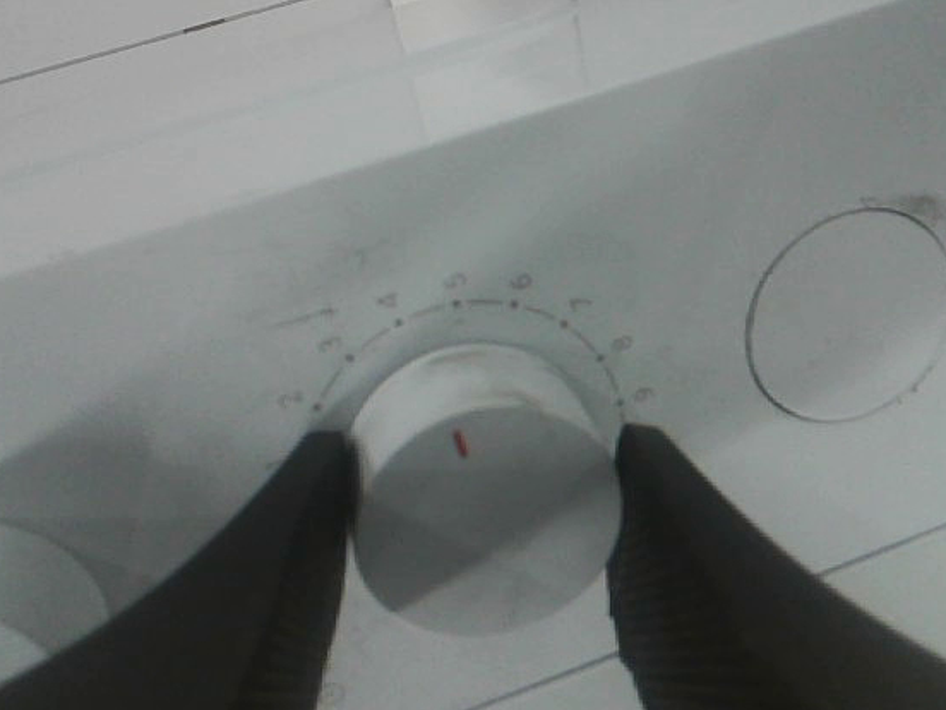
<question>What lateral and vertical jog brings the TCP onto the line toward the dial at pixel [482, 493]?</question>
<answer>right 0.1 centimetres, then up 0.8 centimetres</answer>
<question>From this vantage point, how far off is the dial at pixel [482, 493]?</question>
<answer>10.9 centimetres</answer>
